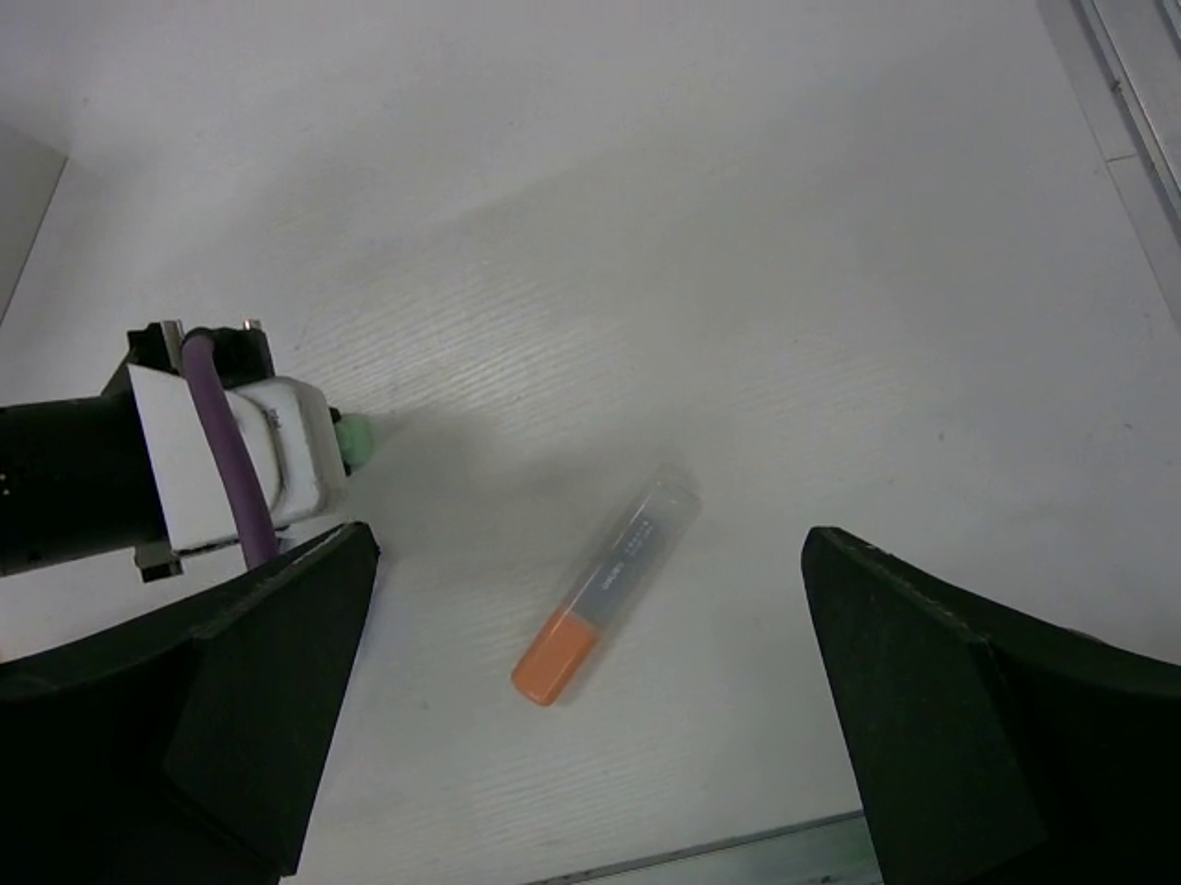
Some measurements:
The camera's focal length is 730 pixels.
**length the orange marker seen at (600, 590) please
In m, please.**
0.120

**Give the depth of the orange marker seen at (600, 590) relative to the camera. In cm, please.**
33.9

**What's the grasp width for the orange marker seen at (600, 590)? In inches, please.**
0.9

